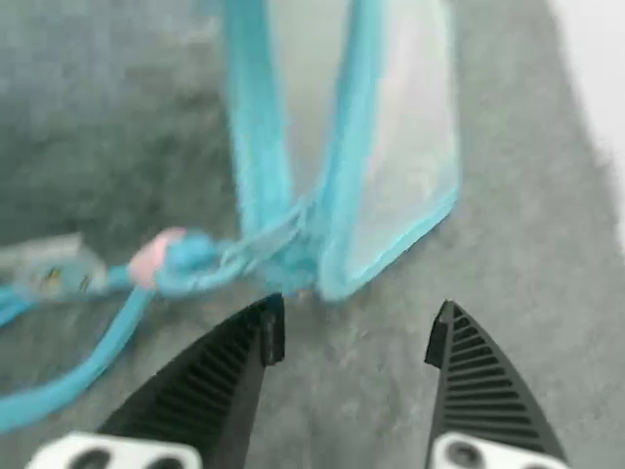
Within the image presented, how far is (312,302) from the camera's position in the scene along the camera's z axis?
0.217m

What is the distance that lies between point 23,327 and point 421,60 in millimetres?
265

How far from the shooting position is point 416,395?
242 mm

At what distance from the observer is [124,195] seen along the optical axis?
0.179m

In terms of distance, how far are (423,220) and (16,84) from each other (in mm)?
210

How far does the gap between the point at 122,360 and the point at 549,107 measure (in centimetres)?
37.5

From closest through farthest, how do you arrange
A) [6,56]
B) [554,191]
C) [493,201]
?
[6,56]
[493,201]
[554,191]

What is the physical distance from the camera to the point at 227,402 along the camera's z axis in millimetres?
89

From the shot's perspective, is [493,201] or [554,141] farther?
[554,141]

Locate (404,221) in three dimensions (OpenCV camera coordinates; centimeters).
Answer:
(4.9, -0.8, 25.9)

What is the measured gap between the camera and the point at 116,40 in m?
0.190

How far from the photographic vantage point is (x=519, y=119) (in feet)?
1.141

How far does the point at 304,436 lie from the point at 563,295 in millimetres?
238

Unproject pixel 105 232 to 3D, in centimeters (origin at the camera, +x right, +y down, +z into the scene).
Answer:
(-8.5, -0.1, 17.3)

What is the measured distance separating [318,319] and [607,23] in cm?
37.4

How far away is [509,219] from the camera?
1.037 feet

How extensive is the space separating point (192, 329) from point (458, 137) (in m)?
0.217

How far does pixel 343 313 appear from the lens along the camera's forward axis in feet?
0.739

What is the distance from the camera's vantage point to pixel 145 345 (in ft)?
0.569

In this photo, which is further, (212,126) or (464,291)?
(464,291)

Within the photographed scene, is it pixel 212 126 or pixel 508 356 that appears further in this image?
pixel 508 356

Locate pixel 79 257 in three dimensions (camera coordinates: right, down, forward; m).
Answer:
(-0.091, 0.008, 0.166)

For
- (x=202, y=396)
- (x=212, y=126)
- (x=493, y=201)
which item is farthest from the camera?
(x=493, y=201)
